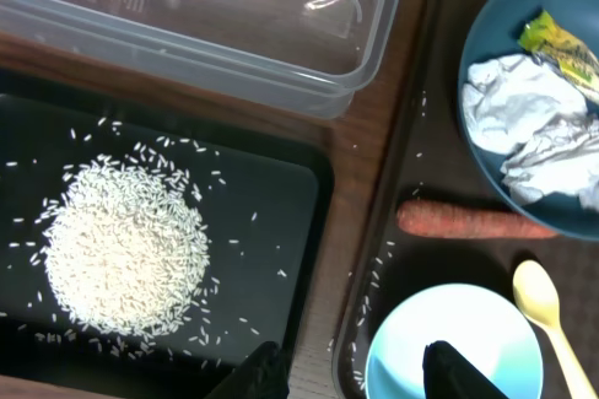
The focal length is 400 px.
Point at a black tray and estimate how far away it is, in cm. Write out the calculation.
Pixel: (20, 112)
Edge pixels: (81, 388), (148, 107)
Apparent size = √((148 - 81)² + (388 - 107)²) = 289 px
True size ≈ 20.0 cm
Depth = focal length · true size / apparent size = 400 · 20.0 / 289 = 27.7 cm
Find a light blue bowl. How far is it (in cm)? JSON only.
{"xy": [456, 313], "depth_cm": 29.1}
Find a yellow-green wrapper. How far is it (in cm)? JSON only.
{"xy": [546, 41], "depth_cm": 29.5}
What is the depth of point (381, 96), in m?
0.311
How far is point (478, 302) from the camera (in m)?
0.276
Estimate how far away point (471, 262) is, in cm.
31.0
